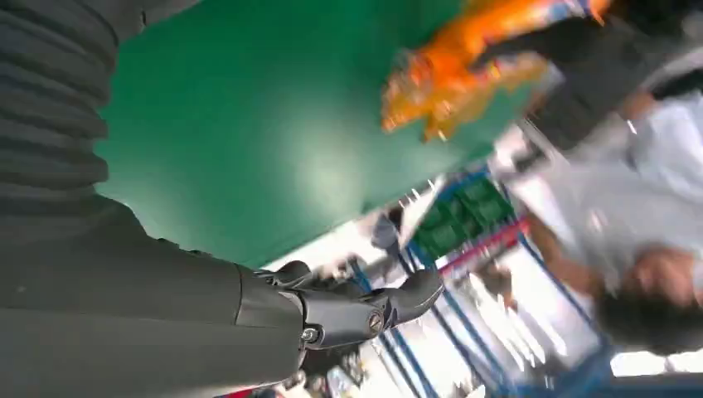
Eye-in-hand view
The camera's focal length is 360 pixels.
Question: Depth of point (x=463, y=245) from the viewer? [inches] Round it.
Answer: 116 in

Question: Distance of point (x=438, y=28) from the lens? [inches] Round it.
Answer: 18 in

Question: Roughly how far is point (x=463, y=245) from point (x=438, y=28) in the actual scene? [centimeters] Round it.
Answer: 269 cm

